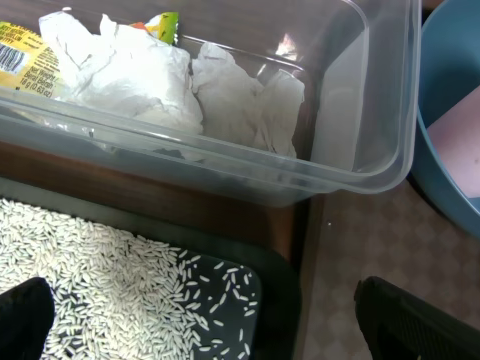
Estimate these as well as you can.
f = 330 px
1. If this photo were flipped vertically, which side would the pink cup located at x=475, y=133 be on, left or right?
right
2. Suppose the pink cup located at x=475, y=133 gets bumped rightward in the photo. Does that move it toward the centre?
no
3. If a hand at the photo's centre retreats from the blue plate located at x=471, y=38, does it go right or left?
left
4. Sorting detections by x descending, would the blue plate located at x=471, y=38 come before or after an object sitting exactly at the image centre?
before
